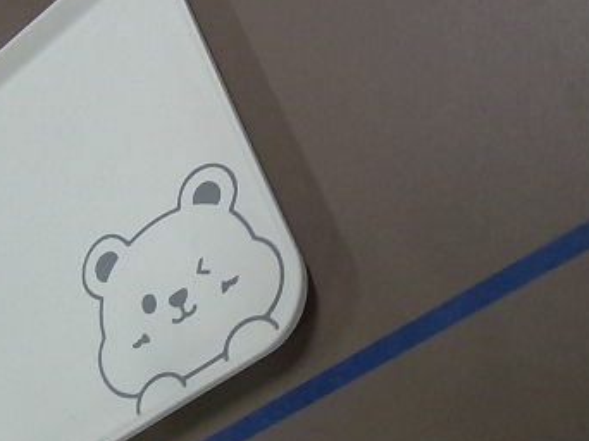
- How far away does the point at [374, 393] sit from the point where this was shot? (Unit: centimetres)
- 32.8cm.
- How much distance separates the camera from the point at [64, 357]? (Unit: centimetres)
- 41.6cm.
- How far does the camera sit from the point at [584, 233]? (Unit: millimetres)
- 306mm.
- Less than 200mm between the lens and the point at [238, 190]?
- No.
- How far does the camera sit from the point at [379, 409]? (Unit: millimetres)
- 325mm.
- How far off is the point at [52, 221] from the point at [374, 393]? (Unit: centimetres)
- 22.1cm.
